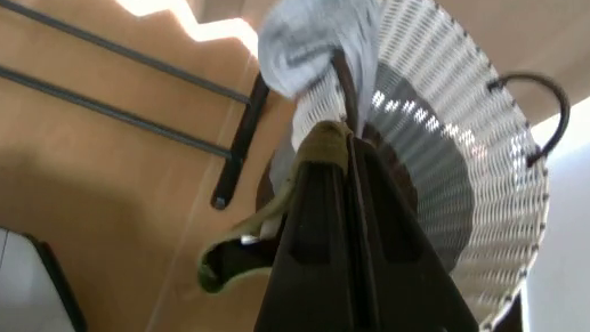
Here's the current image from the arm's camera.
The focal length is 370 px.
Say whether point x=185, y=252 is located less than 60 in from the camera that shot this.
yep

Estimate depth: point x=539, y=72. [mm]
It's roughly 824 mm from the lens.

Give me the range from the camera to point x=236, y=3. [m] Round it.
0.91 m from the camera.

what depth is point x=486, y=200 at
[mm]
Estimated at 563 mm.

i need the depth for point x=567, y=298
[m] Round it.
Point x=567, y=298 sits about 0.74 m away.

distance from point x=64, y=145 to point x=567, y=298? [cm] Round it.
Best guess: 105 cm.

